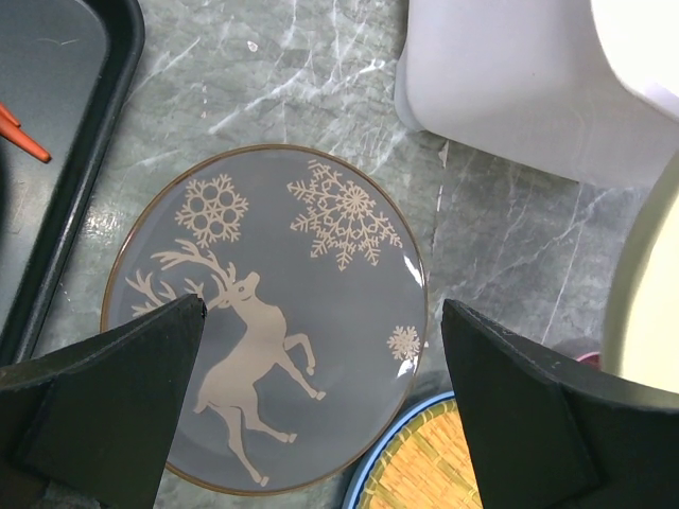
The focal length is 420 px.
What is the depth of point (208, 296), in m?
0.244
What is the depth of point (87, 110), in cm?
21.9
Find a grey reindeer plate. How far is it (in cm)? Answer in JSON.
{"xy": [298, 253], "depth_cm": 27.4}
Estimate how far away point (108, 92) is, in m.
0.216
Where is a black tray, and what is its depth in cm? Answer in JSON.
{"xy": [69, 52], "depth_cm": 21.5}
